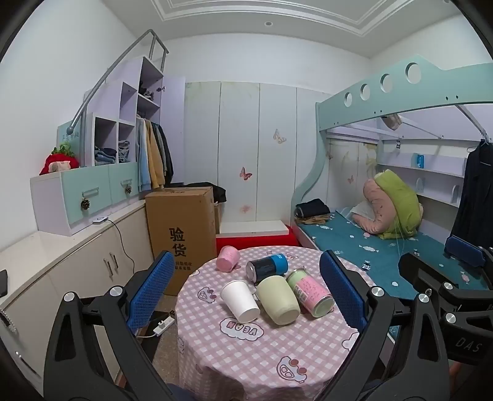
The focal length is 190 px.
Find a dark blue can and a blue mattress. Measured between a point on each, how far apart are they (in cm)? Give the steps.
Dark blue can: at (267, 267), depth ~ 50.6 cm
Blue mattress: at (385, 247), depth ~ 116.1 cm
Gap across the image ~ 104.4 cm
Depth gap = 116.1 - 50.6 = 65.5 cm
Distance = sqrt(gap across the image**2 + depth gap**2) = sqrt(104.4**2 + 65.5**2) = 123.2 cm
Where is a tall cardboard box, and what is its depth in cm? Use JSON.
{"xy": [181, 234], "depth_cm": 122.4}
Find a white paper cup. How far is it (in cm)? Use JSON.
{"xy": [240, 301], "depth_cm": 37.2}
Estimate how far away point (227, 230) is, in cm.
176.1
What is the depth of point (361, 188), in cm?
202.6
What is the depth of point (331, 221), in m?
1.799
